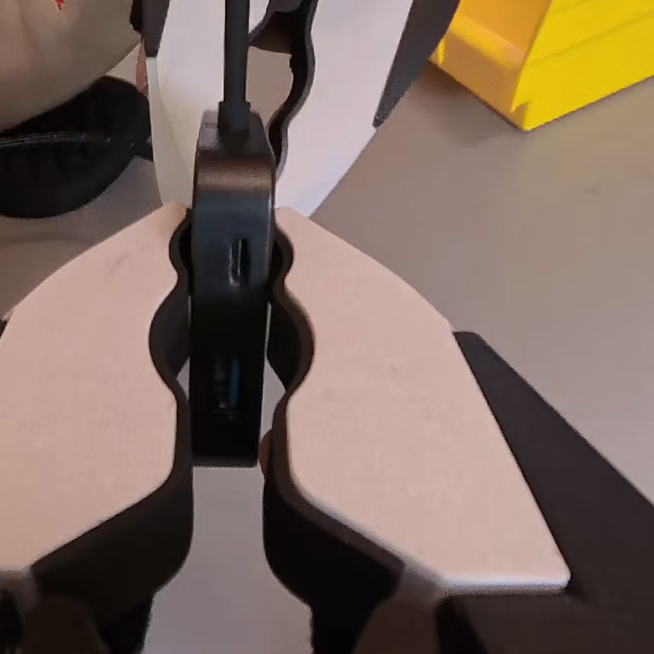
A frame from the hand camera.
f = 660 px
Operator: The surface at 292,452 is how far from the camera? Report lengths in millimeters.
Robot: Around 78 mm.
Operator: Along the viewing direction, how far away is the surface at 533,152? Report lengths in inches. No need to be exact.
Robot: The camera is 15 in from the surface at 533,152.
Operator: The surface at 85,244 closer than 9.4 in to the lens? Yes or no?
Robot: no
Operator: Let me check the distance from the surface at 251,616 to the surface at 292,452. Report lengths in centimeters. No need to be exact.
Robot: Just about 19 cm.
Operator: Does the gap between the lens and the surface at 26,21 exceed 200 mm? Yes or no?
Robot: yes
